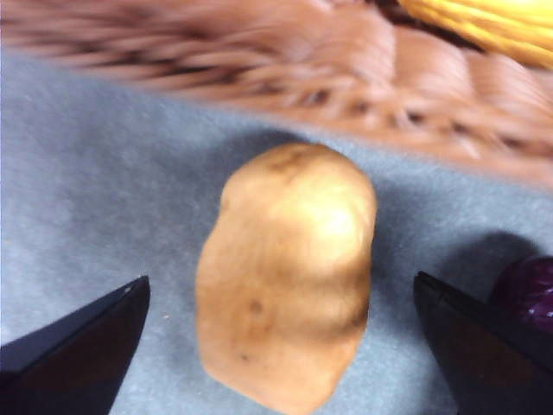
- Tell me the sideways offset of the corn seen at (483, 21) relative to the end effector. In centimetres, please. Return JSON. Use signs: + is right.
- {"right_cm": 7.3}
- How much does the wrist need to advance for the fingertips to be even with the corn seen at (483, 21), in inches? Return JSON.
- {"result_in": 1.7}
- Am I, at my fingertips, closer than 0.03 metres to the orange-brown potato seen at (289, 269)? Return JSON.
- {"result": true}
